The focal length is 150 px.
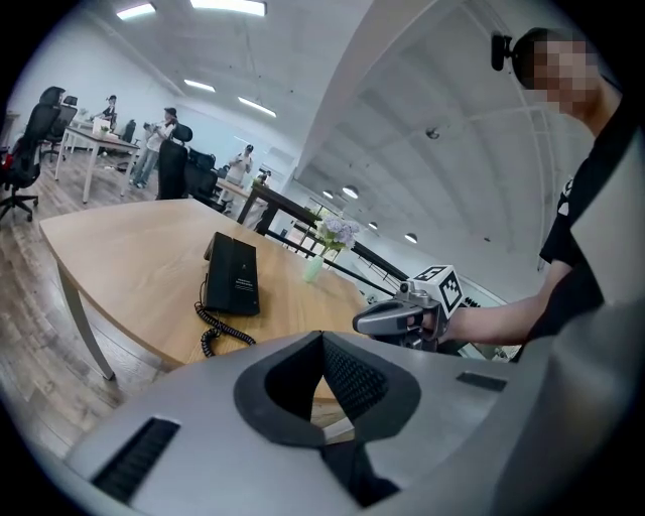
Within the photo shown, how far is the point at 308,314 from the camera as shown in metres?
0.449

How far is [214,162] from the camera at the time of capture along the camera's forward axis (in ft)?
3.772

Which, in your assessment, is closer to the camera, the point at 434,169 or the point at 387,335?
the point at 387,335

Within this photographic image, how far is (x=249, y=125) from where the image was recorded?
3550 millimetres

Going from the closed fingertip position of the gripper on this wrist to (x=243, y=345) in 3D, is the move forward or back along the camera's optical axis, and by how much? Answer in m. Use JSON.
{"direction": "forward", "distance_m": 0.128}

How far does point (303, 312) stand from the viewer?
0.442 metres

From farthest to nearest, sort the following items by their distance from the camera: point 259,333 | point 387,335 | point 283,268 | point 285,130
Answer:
point 285,130 > point 283,268 > point 259,333 > point 387,335

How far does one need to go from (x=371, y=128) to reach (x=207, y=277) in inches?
163.52

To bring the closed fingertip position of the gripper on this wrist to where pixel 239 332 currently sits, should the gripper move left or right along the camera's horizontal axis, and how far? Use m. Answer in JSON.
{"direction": "left", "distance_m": 0.162}

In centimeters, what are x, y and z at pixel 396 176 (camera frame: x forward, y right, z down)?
(379.6, 212.5, -233.1)

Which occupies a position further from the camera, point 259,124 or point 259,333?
point 259,124

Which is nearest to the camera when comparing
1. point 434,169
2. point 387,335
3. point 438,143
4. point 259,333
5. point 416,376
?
point 416,376

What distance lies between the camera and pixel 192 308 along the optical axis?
231mm

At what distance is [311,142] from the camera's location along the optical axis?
259.4 cm

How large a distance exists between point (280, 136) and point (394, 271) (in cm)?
513.6

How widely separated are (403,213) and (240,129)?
244.33 inches

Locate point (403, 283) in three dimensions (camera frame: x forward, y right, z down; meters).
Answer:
(0.260, 0.151, 0.047)

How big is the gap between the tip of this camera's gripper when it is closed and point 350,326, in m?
0.464

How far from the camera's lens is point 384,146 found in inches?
121.58

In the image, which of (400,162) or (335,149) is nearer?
(400,162)

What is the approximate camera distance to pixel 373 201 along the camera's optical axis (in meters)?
5.339

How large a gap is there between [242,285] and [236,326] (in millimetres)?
87

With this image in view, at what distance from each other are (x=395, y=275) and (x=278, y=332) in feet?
3.999

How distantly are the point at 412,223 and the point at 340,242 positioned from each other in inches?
233.70

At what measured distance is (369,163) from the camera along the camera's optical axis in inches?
153.15

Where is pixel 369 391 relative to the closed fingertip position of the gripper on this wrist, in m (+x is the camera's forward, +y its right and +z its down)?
(-0.053, 0.014, 0.010)

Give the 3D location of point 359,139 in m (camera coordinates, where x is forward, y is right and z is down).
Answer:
(3.253, 0.949, -3.034)
